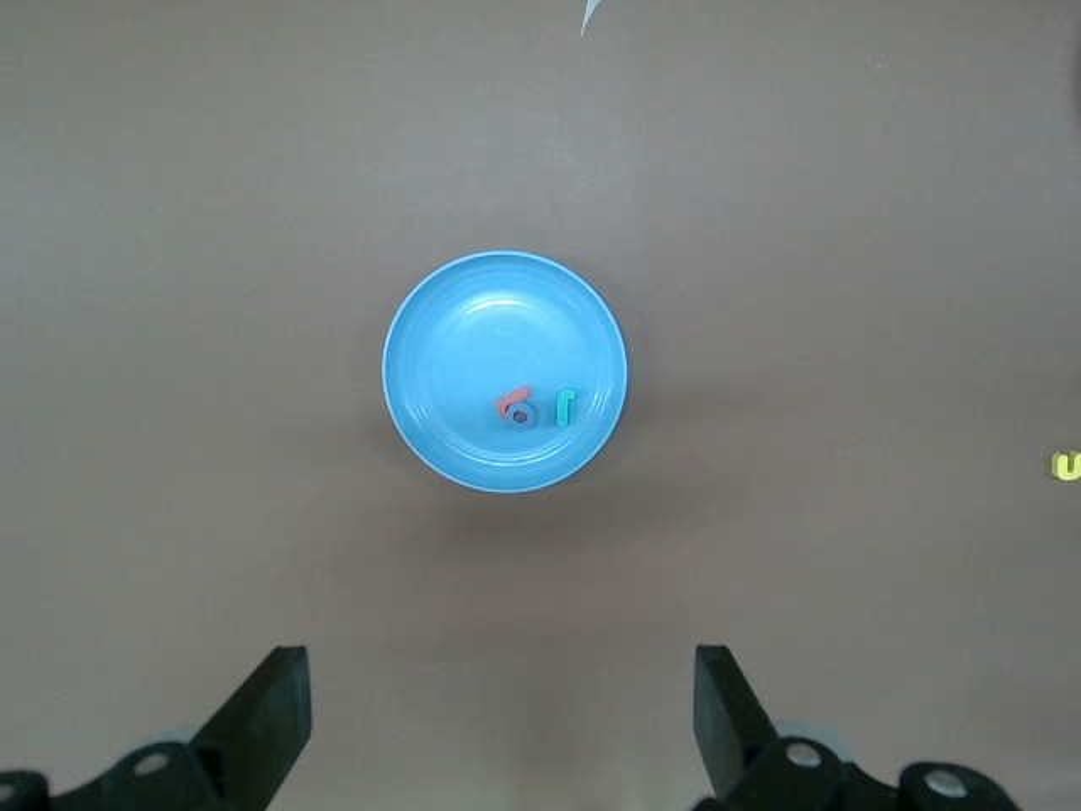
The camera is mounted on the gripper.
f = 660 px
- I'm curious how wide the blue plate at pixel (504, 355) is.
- ~195mm
